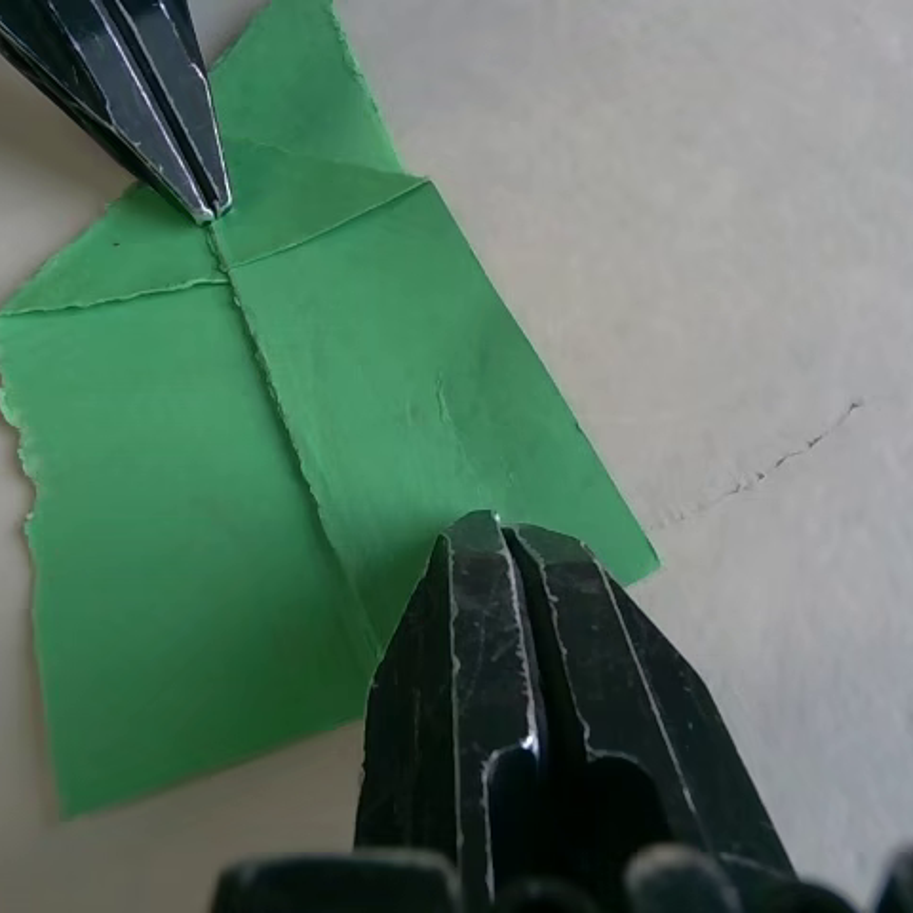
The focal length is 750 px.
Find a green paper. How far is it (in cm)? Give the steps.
Location: (257, 404)
Endpoints: (30, 541), (482, 274)
Apparent size = √((482 − 30)² + (541 − 274)²) = 525 px
Actual size ≈ 8.0 cm
Distance from the camera = focal length × actual size / apparent size = 750 × 8.0 / 525 = 11.4 cm
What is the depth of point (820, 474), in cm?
11.6
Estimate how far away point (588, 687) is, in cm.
6.3
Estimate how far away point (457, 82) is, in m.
0.15
